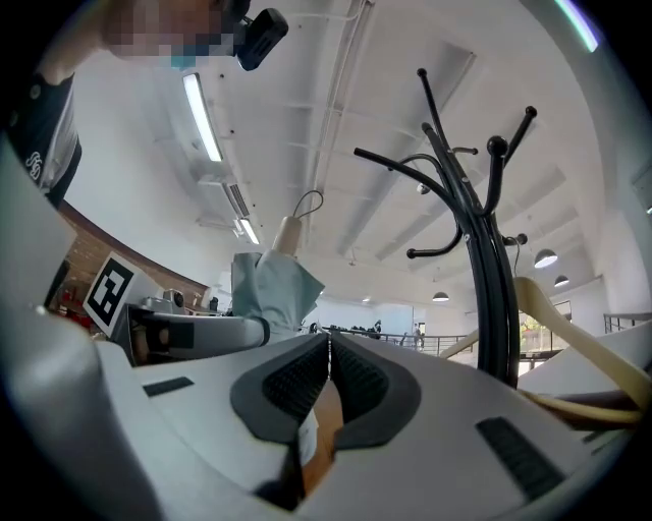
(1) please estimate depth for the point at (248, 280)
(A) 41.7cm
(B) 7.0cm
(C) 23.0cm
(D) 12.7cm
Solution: D
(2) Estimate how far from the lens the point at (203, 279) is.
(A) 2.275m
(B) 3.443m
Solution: B
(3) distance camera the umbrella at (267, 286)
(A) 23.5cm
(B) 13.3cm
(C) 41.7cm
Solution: B
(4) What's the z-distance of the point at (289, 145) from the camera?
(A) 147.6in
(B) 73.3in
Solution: B
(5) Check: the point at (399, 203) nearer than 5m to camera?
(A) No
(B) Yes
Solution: B
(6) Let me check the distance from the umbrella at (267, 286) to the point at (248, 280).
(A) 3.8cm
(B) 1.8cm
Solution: B
